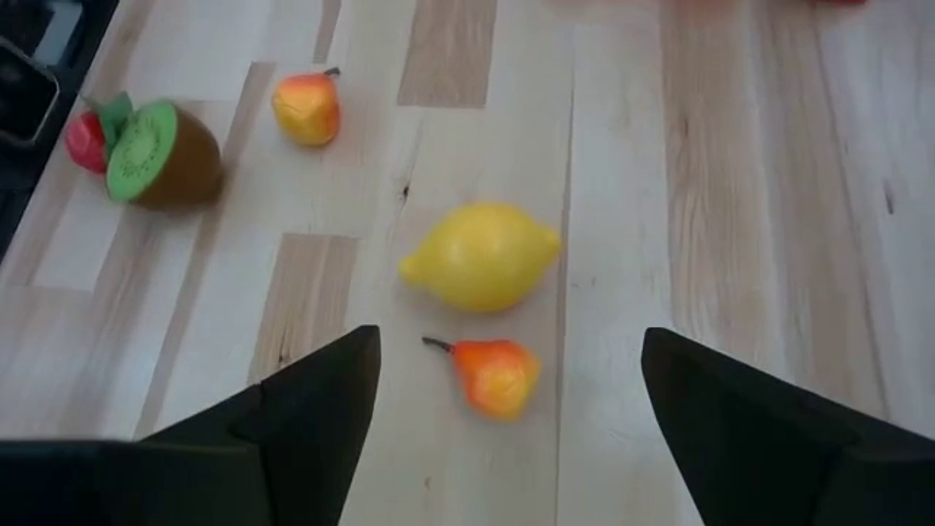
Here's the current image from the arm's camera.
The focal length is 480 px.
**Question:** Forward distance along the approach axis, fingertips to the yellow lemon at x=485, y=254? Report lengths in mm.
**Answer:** 70 mm

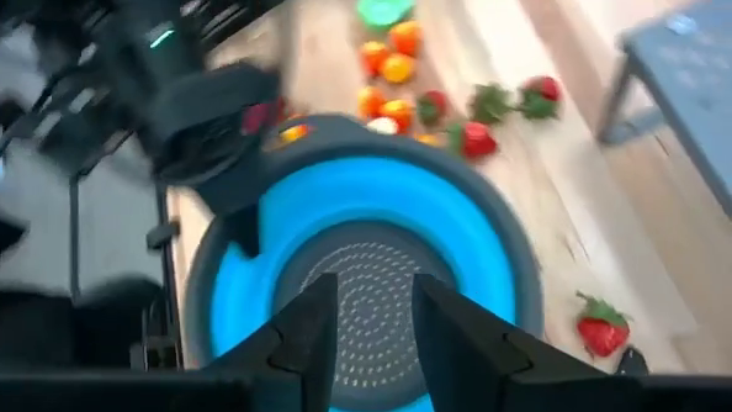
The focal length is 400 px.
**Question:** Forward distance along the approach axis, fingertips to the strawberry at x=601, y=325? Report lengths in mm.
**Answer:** 149 mm

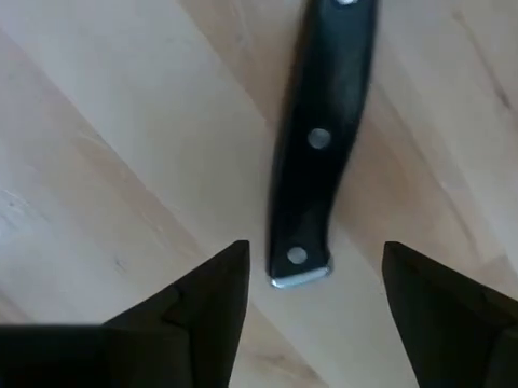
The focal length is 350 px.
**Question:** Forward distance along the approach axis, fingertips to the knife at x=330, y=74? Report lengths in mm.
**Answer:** 10 mm

